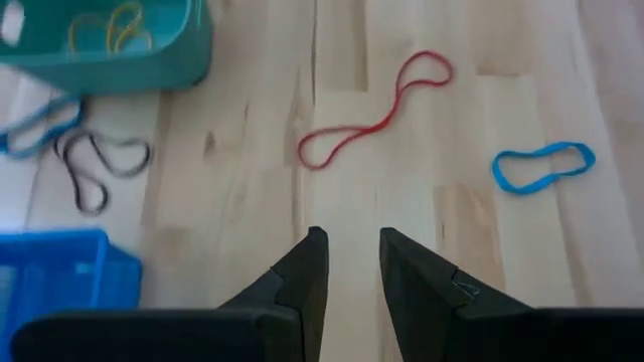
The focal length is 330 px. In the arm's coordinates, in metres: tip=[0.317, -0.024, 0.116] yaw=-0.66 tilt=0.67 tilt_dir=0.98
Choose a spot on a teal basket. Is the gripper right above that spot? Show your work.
Teal basket: pixel (168, 65)
Where the gripper would land: (350, 268)
Offset right in the picture ≈ -0.129 m
Offset up in the picture ≈ 0.140 m
Picture right, in the arm's axes = (cos(yaw), sin(yaw)) = (cos(-0.66), sin(-0.66)) = (0.790, -0.613)
Picture up, in the arm's axes = (-sin(yaw), cos(yaw)) = (0.613, 0.790)
Move = offset right * picture right + offset up * picture up = -0.129 * (0.790, -0.613) + 0.140 * (0.613, 0.790) = (-0.016, 0.190) m
Goal = tip + move = (0.317, -0.024) + (-0.016, 0.190) = (0.301, 0.166) m
Length of the move = sqrt((-0.016)^2 + 0.190^2) = 0.191 m
Lined up (within 0.02 m)? 0.191 >= 0.02, so no
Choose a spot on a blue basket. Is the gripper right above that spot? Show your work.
Blue basket: pixel (65, 272)
Where the gripper would land: (350, 268)
Offset right in the picture ≈ -0.207 m
Offset up in the picture ≈ -0.002 m
Picture right, in the arm's axes = (cos(yaw), sin(yaw)) = (cos(-0.66), sin(-0.66)) = (0.790, -0.613)
Picture up, in the arm's axes = (-sin(yaw), cos(yaw)) = (0.613, 0.790)
Move = offset right * picture right + offset up * picture up = -0.207 * (0.790, -0.613) + (-0.002) * (0.613, 0.790) = (-0.165, 0.125) m
Goal = tip + move = (0.317, -0.024) + (-0.165, 0.125) = (0.152, 0.101) m
Length of the move = sqrt((-0.165)^2 + 0.125^2) = 0.207 m
Lined up (within 0.02 m)? 0.207 >= 0.02, so no
